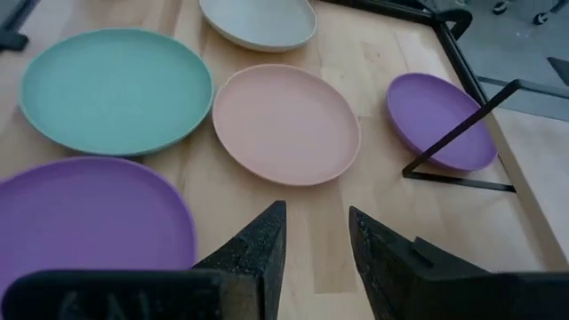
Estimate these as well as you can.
> i need the depth for pixel x=488, y=47
Roughly is fine.
243 centimeters
> Range to pixel x=403, y=259? Roughly is fine.
6 centimeters
> Hey, which is nearer the camera, pixel x=191, y=164 or pixel x=471, y=167?
pixel x=191, y=164
> Compute the depth of pixel x=435, y=199 in camera coordinates. Roughly is fine.
39 centimeters
